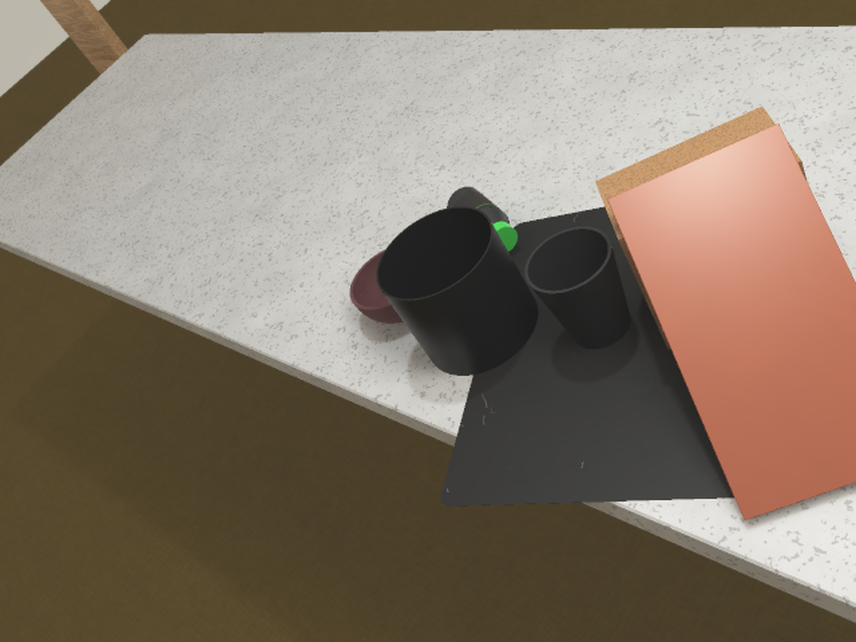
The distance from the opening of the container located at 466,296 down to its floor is 4 inches.
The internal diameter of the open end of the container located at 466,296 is 4 inches.
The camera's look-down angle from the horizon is 38°.
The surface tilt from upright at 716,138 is 90°.
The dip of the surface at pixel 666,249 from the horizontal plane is 37°.
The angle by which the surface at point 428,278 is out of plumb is 0°.
